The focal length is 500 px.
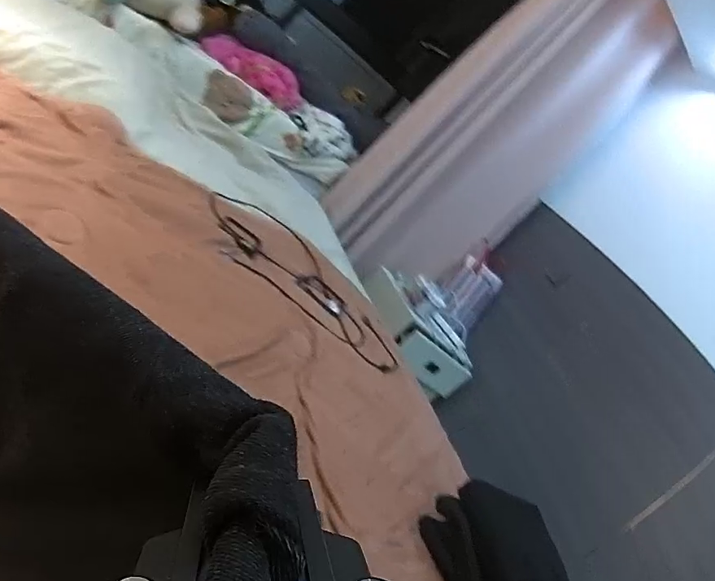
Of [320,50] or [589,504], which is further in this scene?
[320,50]

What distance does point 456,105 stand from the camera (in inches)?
63.43

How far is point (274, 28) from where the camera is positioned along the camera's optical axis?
5.558ft

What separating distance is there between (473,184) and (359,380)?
1.239 m

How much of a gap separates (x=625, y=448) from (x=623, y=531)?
0.832 feet

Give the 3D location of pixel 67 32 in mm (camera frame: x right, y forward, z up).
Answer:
(-588, 864, 601)

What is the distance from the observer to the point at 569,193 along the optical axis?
194.8 centimetres

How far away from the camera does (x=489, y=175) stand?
1821 millimetres

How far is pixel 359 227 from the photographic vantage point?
1.791 metres

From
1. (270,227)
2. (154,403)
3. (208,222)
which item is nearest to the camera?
(154,403)

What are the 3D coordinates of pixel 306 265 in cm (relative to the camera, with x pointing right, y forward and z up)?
(-10.5, 103.3, 5.2)

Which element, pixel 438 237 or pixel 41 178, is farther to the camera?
pixel 438 237

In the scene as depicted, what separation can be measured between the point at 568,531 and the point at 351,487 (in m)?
1.078

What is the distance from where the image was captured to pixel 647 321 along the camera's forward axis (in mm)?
1502

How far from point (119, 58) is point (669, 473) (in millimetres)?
1805

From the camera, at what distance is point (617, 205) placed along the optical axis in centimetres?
177.4

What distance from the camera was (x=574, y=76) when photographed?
1673 mm

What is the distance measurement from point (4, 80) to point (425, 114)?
1.310 meters

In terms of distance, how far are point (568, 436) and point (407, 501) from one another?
1.027m

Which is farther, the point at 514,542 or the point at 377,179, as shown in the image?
the point at 377,179

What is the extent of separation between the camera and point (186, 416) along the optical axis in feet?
0.376

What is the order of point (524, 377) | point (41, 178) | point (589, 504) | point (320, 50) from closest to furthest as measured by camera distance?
point (41, 178) < point (589, 504) < point (524, 377) < point (320, 50)

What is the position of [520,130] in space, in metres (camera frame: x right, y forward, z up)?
(0.627, 1.750, 0.602)
